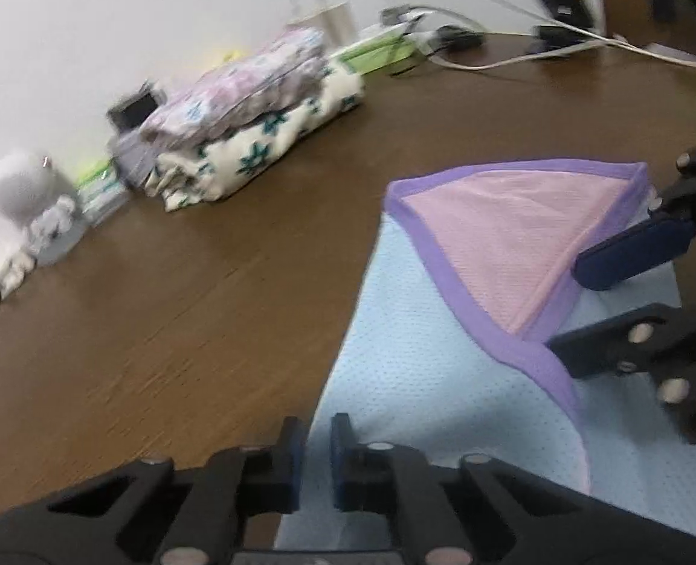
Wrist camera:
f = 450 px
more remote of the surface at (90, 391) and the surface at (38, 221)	surface at (38, 221)
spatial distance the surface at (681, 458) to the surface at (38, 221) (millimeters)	563
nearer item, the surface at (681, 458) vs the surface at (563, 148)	surface at (681, 458)
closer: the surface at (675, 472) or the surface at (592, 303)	surface at (675, 472)
